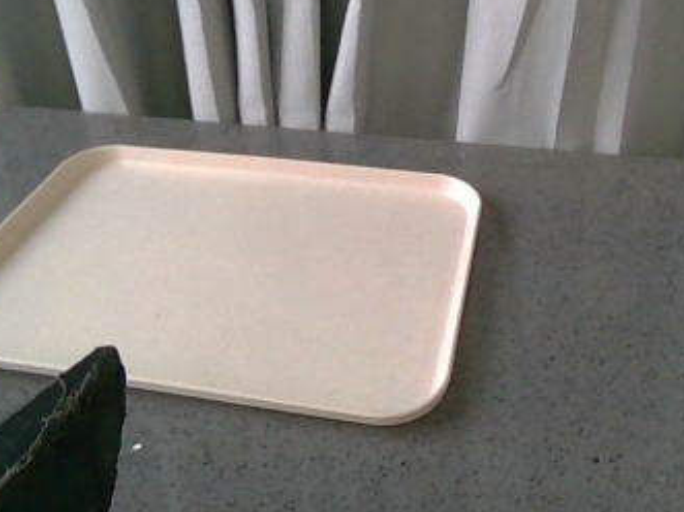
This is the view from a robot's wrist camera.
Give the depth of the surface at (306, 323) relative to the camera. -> 47.0 cm from the camera.
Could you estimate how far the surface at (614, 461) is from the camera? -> 38.5 cm.
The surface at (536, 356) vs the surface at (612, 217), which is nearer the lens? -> Going with the surface at (536, 356).
